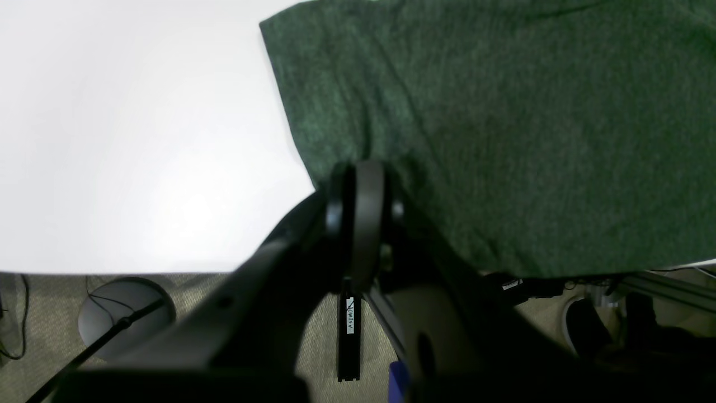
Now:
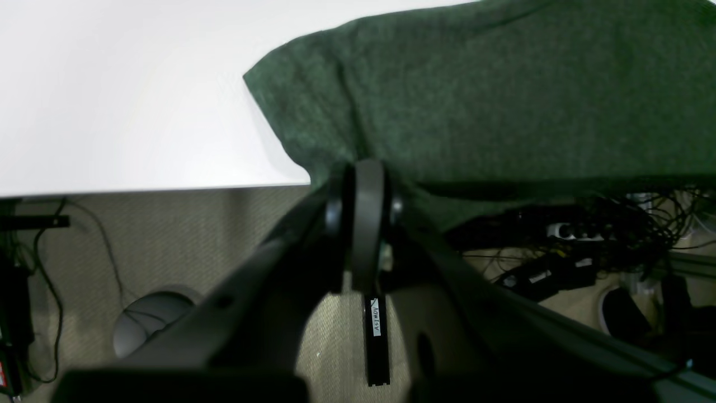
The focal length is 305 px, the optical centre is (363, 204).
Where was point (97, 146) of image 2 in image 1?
[40, 219]
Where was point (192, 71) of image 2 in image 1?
[155, 139]
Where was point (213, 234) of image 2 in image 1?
hidden
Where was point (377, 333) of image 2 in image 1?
[350, 331]
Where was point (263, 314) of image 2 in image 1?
on the gripper
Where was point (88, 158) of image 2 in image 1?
[30, 232]
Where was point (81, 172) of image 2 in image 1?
[21, 247]
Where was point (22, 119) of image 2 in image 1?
out of view
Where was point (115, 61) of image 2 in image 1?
[63, 121]
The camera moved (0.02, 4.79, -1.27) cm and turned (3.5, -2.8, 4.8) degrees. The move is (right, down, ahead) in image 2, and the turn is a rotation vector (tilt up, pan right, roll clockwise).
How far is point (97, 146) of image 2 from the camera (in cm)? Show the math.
Match in image 1: (40, 219)
Lens distortion: small
Without the rotation = (40, 219) rotated by (-3.5, 2.8, -4.8) degrees = (71, 262)
Shift in y = 262 - 146 = 116 px
Pixels from centre = 262 - 204 = 58 px
Depth = (focal length * move down - pixels from centre * move ahead) / shift = (305 * 4.79 - 58 * (-1.27)) / 116 = (1460.95 - (-73.66)) / 116 = 1534.61 / 116 = 13.2 cm
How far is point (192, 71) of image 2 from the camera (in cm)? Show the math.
Match in image 1: (155, 139)
Lens distortion: small
Without the rotation = (155, 139) rotated by (-3.5, 2.8, -4.8) degrees = (174, 176)
Shift in y = 176 - 71 = 105 px
Pixels from centre = 176 - 204 = -28 px
Depth = (focal length * move down - pixels from centre * move ahead) / shift = (305 * 4.79 - (-28) * (-1.27)) / 105 = (1460.95 - 35.56) / 105 = 1425.39 / 105 = 13.6 cm
